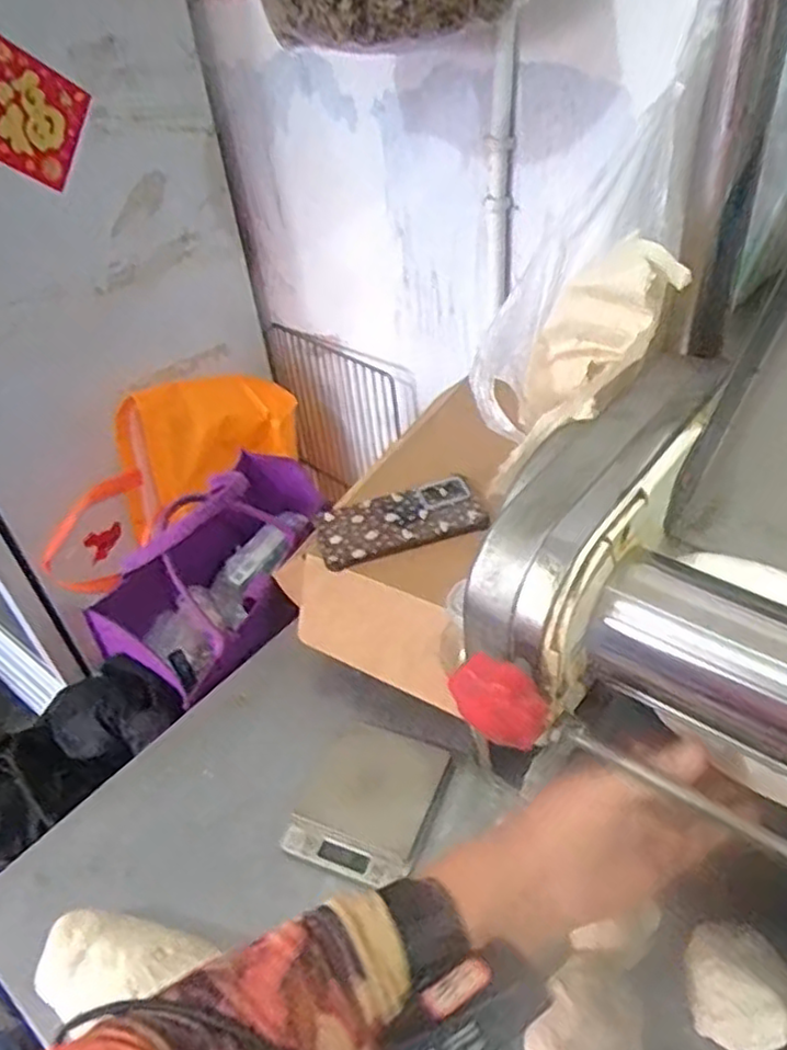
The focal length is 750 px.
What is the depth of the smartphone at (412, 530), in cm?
76.2
